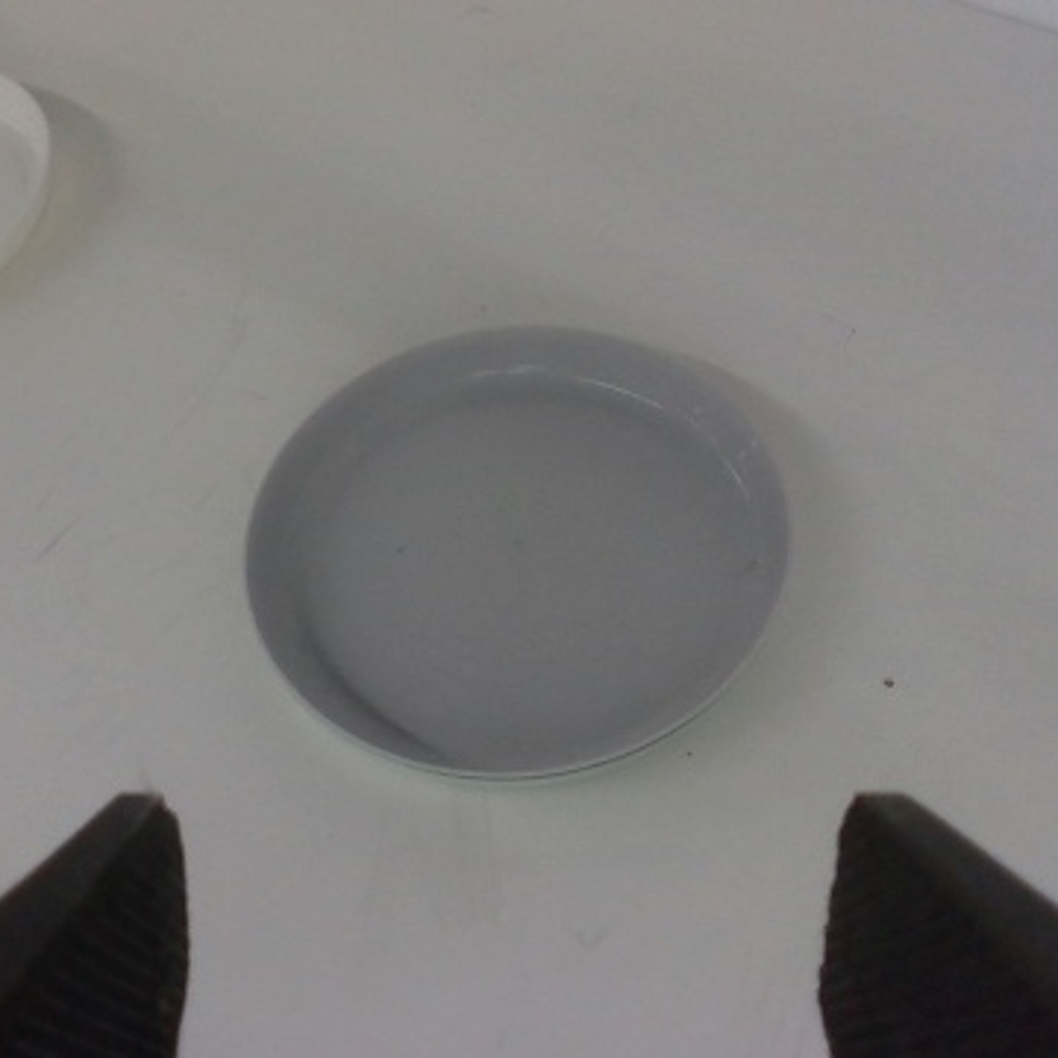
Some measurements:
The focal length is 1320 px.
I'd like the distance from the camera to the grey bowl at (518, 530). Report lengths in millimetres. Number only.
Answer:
456
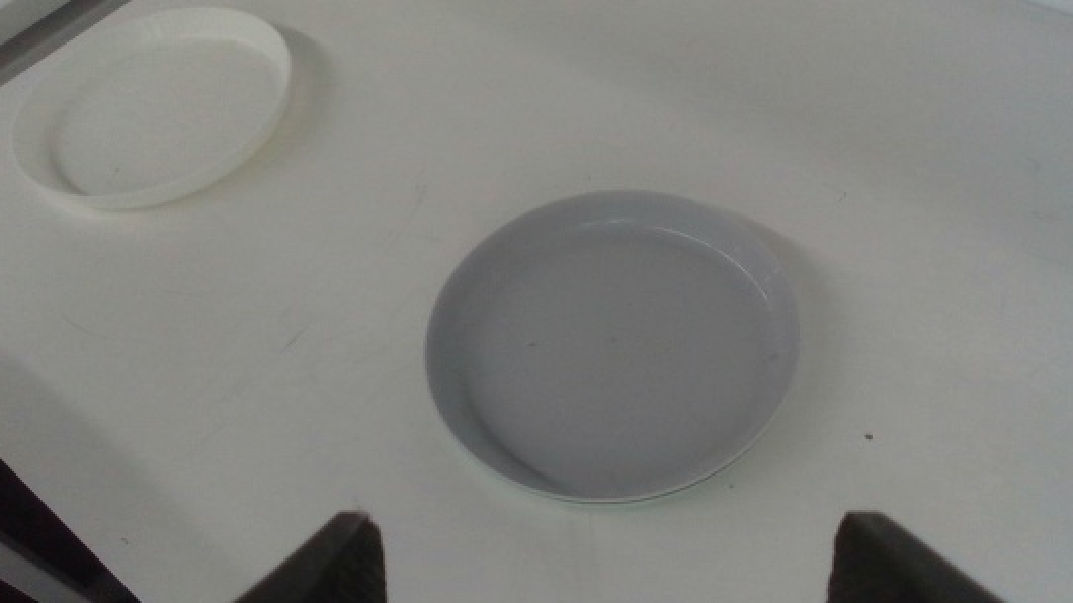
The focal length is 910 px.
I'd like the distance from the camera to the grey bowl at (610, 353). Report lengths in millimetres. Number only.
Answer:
449
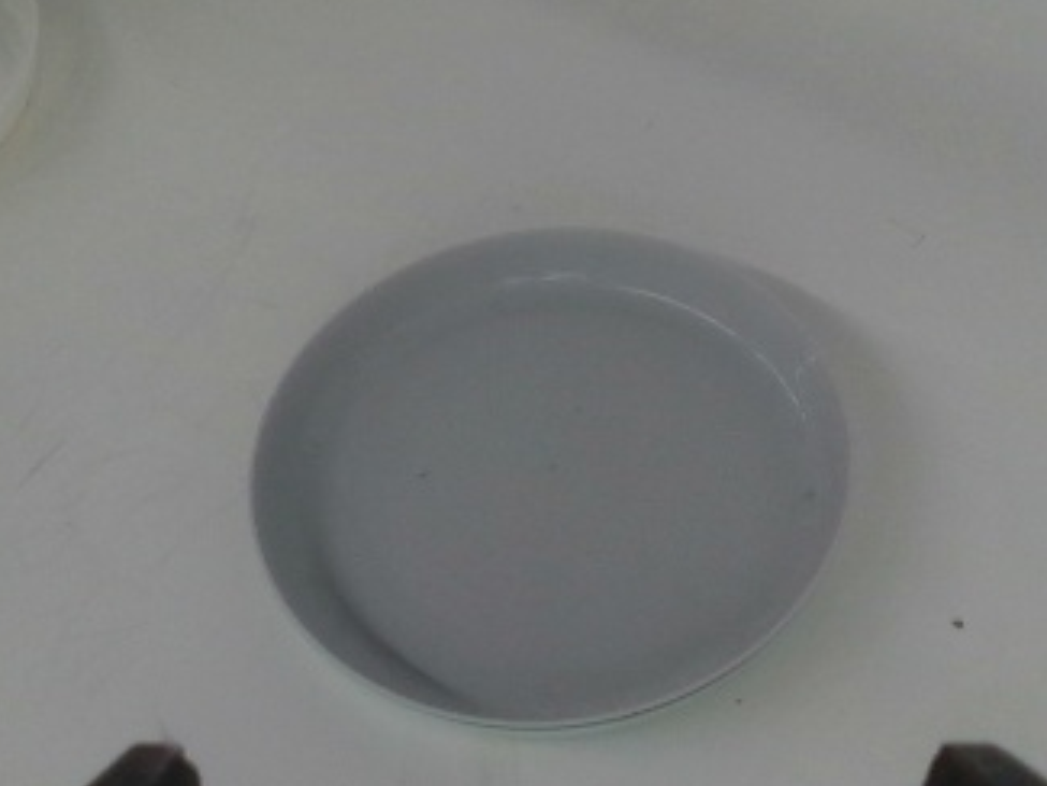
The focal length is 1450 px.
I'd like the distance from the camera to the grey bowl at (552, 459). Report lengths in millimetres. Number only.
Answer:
454
